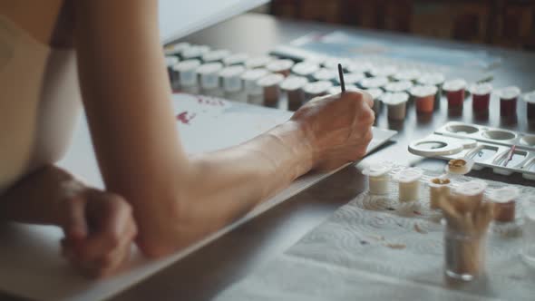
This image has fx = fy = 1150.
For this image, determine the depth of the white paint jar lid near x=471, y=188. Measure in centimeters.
Around 110.7 cm.
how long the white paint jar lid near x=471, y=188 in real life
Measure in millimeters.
Around 30 mm.
